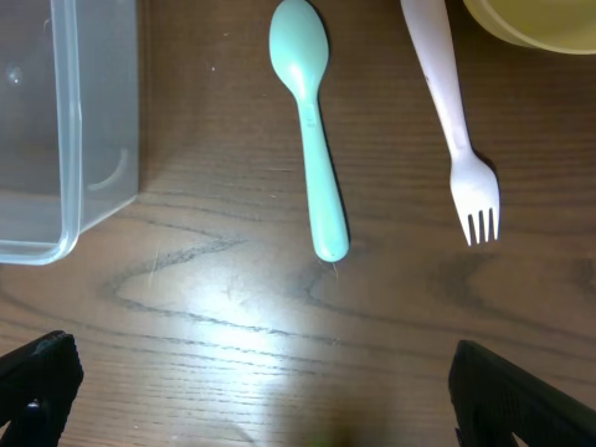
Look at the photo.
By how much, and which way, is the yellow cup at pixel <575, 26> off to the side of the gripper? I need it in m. 0.167 m to the right
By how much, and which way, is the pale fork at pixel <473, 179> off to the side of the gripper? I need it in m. 0.125 m to the right
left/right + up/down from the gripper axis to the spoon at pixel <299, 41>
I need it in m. 0.023 m to the right / 0.070 m up
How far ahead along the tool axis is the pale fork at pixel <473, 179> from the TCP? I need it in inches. 6.0 in
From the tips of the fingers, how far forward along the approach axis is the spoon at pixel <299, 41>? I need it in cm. 18.1 cm
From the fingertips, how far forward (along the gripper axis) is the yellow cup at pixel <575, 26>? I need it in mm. 165 mm
